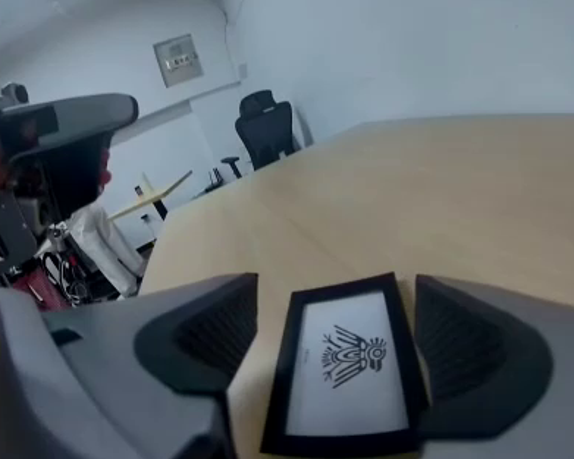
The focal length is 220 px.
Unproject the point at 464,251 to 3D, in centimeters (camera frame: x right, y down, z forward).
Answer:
(18.0, 3.3, 19.0)

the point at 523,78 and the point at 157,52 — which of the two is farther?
the point at 157,52

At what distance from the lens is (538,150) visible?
0.212 metres

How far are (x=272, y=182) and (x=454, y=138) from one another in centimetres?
51.6

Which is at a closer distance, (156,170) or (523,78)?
(523,78)

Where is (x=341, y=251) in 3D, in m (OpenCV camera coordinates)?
(0.070, 0.031, 0.292)

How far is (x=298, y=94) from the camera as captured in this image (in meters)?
1.288

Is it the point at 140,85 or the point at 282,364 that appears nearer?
the point at 282,364

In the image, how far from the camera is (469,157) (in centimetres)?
30.8

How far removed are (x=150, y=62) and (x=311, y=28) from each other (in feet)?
6.047

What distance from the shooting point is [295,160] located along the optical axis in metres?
0.788

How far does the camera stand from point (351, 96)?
886 mm

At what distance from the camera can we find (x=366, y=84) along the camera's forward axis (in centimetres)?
76.5

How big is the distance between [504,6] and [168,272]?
965mm

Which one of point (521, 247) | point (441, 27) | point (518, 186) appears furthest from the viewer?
point (441, 27)

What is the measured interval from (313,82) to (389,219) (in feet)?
3.721

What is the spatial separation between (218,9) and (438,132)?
2592 millimetres

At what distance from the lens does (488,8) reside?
21.9 cm

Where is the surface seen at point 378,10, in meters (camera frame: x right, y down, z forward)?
(0.291, -0.751, 0.484)

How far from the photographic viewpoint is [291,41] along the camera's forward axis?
1.014 meters

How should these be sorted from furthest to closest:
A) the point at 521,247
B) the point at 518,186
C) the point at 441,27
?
the point at 441,27
the point at 518,186
the point at 521,247

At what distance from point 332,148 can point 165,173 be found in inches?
83.46

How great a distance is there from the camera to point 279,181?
65.3 cm
